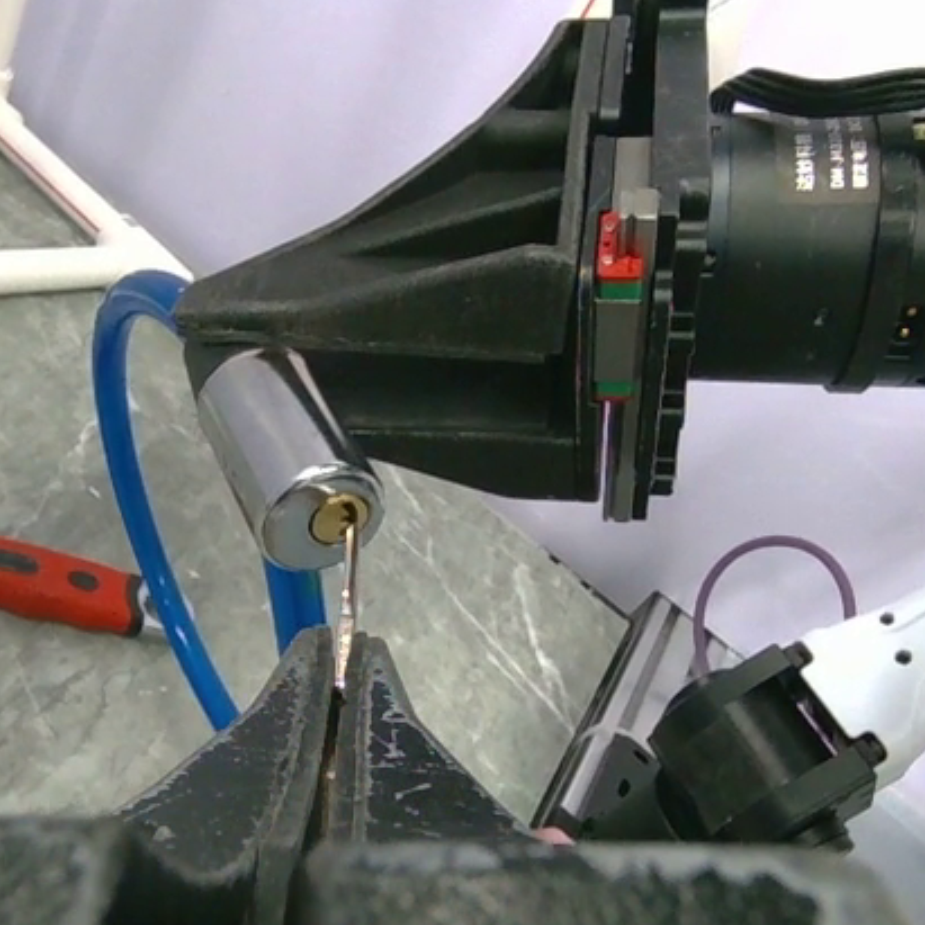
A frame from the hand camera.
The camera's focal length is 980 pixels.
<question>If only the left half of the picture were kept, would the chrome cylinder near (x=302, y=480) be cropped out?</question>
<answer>no</answer>
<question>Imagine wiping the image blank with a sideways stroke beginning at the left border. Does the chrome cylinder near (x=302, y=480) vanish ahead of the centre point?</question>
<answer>yes</answer>
